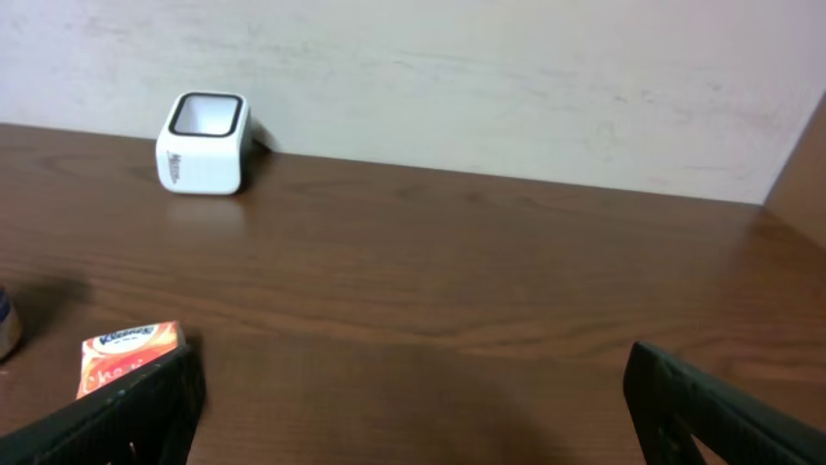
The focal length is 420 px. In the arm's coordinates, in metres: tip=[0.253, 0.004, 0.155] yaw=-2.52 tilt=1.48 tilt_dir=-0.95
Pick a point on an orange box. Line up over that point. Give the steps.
Orange box: at (121, 350)
Spot straight below the gripper: below the picture
Gap right in the picture ~ -0.164 m
Gap up in the picture ~ 0.114 m
Picture right, in the arm's axes = (cos(yaw), sin(yaw)) = (cos(-2.52), sin(-2.52)) = (-0.813, -0.582)
Picture up, in the arm's axes = (-sin(yaw), cos(yaw)) = (0.582, -0.813)
Move = gap right * picture right + gap up * picture up = -0.164 * (-0.813, -0.582) + 0.114 * (0.582, -0.813) = (0.200, 0.003) m
Goal = tip + move = (0.253, 0.004) + (0.200, 0.003) = (0.453, 0.007) m
Length of the move = sqrt(0.200**2 + 0.003**2) = 0.200 m
Already lined up (within 0.02 m)? 0.200 >= 0.02, so no
